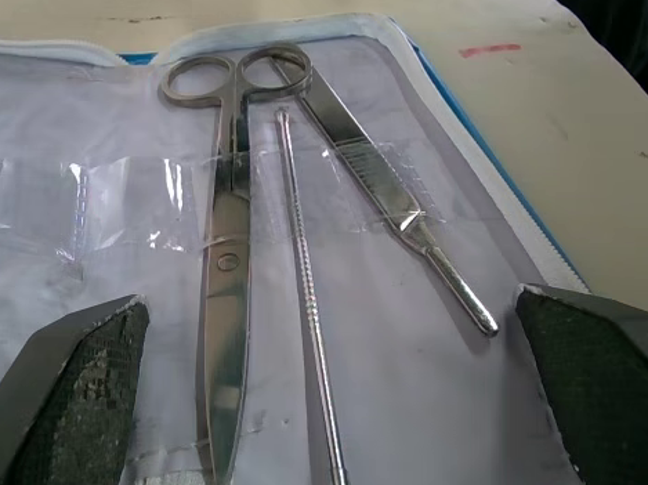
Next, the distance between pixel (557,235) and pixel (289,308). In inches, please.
2.4
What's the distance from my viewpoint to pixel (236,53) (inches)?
6.7
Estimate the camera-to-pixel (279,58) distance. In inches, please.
6.6
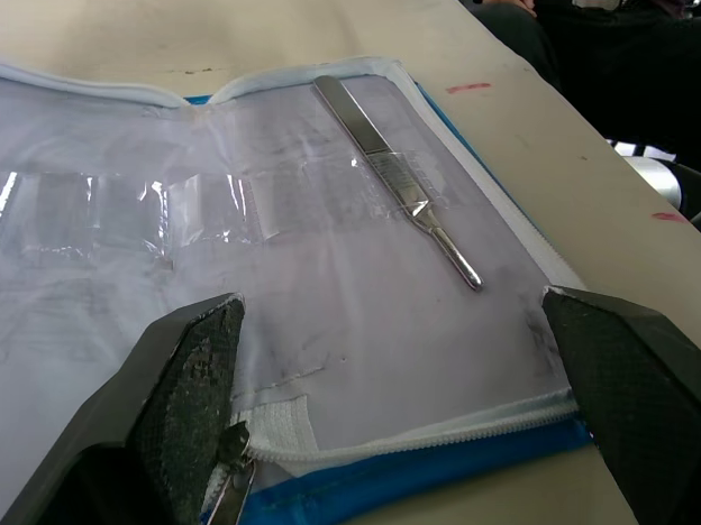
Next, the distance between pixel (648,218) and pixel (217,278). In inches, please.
4.8
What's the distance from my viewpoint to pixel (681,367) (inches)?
2.4
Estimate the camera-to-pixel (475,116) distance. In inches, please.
6.5
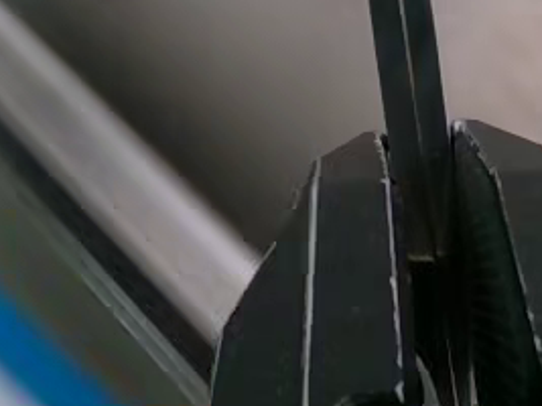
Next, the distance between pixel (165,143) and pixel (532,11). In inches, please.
4.3
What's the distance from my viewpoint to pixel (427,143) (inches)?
3.5
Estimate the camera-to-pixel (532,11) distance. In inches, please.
8.5
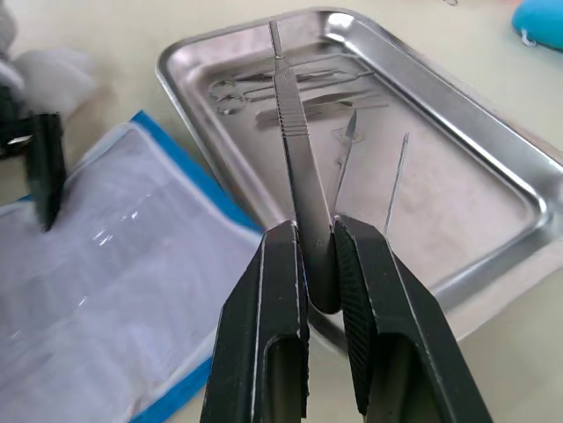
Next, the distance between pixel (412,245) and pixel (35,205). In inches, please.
8.5
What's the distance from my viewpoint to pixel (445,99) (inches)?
10.4
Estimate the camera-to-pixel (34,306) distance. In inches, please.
6.5
